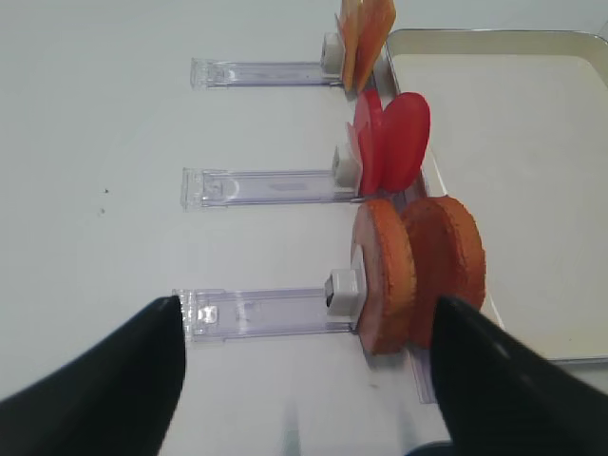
For this image, determine the depth of the orange bun halves at pixel <409, 272>. Answer in cm.
=> It's 25.1 centimeters away.
Nearer to camera: the surface at <70, 42>, or the surface at <432, 178>?
=> That would be the surface at <432, 178>.
Let me know the depth of the surface at <540, 407>. Answer in cm.
=> Estimated at 7.0 centimeters.
Depth of the surface at <356, 88> from the viewer (cm)?
=> It's roughly 47.4 centimeters from the lens.
Does the surface at <472, 155> appear closer to the camera than the surface at <484, 383> in this picture?
=> no
Distance of the surface at <275, 57> from the lens (cm)?
=> It's about 50.6 centimeters away.
